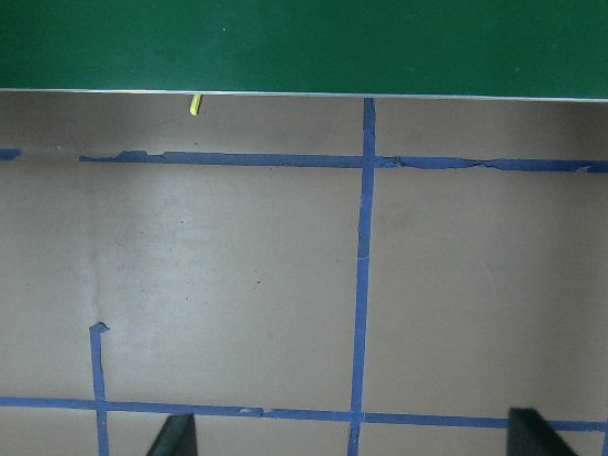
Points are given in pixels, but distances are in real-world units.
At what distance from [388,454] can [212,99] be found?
14.58 inches

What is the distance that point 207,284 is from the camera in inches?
18.34

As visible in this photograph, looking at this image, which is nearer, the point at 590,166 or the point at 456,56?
the point at 456,56

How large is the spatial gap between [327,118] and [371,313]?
0.587ft

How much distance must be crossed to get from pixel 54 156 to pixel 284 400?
1.001 feet

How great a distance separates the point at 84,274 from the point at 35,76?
0.18 metres

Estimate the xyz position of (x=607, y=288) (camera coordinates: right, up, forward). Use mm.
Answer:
(269, -54, 445)

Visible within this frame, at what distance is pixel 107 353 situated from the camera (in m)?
0.49

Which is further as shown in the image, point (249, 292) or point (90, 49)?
point (249, 292)

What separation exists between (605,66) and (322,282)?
27.1 centimetres

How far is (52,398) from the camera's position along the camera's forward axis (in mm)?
499

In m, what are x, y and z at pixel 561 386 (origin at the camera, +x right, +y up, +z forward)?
(0.239, -0.147, 0.465)

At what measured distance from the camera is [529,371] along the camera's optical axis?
0.47 metres

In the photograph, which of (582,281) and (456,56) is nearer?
(456,56)

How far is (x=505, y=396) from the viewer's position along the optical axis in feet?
1.54

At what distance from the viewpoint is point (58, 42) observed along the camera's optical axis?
1.182ft

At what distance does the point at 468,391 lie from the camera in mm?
472

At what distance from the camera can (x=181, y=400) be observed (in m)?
0.49

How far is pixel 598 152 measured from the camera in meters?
0.42

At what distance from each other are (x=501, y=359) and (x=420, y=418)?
3.72 inches

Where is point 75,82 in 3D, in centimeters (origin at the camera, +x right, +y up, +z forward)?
(-16.2, 10.3, 36.4)
